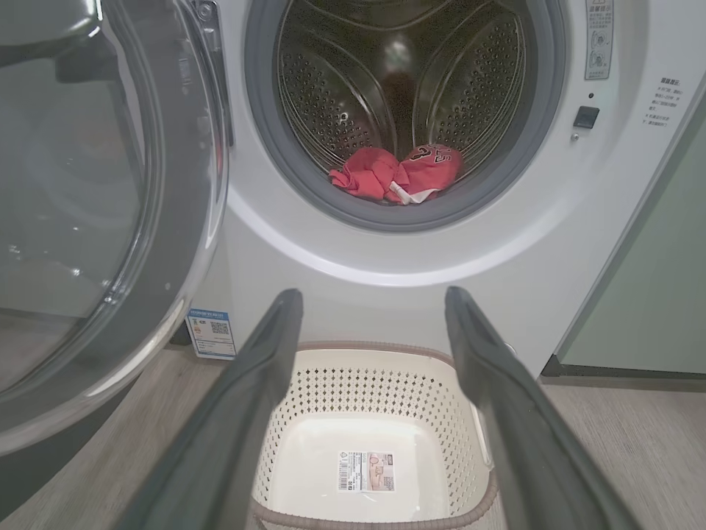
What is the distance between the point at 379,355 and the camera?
1.817ft

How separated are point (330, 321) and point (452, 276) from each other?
0.208 m

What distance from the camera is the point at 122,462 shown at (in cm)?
55.1

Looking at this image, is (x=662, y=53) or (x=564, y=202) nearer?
(x=662, y=53)

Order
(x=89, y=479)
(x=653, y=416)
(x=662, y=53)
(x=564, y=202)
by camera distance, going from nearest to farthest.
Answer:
(x=662, y=53) < (x=564, y=202) < (x=89, y=479) < (x=653, y=416)

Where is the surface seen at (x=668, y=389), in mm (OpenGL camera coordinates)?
(675, -267, -689)

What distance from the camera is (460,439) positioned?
1.645ft

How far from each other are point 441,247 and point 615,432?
501 mm

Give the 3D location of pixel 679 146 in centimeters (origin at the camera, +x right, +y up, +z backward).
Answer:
(39.5, 14.6, -39.8)

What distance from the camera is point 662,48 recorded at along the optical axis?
329 millimetres

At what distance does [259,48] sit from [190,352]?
56.9cm

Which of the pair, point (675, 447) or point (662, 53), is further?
point (675, 447)

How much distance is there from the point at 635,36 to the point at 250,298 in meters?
0.576

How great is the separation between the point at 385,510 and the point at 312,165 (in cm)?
49.5

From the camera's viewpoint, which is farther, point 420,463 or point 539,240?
point 420,463

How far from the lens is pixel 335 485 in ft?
1.716

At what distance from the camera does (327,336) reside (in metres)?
0.606

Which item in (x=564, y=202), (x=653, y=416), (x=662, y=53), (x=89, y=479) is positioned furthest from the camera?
(x=653, y=416)

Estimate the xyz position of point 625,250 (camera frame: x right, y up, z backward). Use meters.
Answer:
(0.390, 0.022, -0.480)

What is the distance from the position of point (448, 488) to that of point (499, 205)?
1.357 feet

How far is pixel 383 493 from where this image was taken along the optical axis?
1.681ft

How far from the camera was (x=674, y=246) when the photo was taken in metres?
0.465

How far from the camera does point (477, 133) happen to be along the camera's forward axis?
0.474 m
